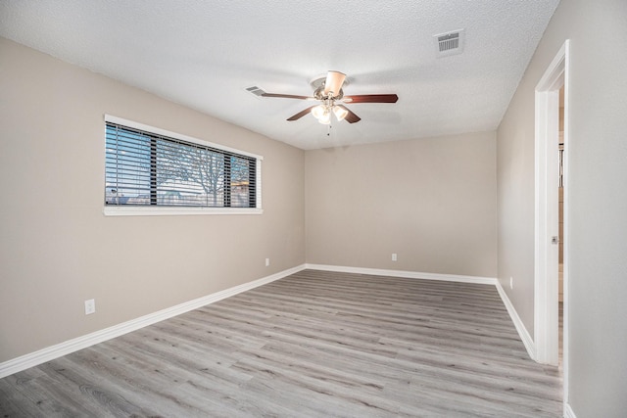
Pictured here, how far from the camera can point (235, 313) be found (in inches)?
137

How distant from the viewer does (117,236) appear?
2912mm

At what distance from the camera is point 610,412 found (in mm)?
1197

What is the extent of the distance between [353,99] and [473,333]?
95.8 inches

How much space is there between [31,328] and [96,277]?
55cm

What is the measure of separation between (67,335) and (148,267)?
857 mm

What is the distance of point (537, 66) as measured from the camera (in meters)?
2.32

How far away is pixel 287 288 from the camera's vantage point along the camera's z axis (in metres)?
4.63

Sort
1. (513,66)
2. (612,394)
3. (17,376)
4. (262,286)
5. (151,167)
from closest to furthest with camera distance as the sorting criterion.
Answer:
(612,394), (17,376), (513,66), (151,167), (262,286)

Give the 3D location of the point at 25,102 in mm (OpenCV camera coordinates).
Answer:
(-2203, -818, 2330)

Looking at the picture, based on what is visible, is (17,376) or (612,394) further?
(17,376)

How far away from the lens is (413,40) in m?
2.26

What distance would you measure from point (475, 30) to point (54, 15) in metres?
2.84

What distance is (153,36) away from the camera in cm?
221

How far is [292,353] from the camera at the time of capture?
8.20ft

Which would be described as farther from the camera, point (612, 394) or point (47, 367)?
point (47, 367)

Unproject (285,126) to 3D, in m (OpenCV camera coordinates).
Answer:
(-0.41, -1.21, 4.48)

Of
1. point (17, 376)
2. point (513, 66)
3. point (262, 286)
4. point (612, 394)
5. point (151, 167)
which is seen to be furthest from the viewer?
point (262, 286)

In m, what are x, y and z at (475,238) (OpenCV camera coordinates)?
(2.59, 0.47, 4.86)

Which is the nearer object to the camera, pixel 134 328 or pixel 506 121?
pixel 134 328

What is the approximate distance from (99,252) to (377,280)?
3.87 m

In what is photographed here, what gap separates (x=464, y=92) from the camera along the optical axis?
3.23m

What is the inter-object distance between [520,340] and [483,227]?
8.08 ft
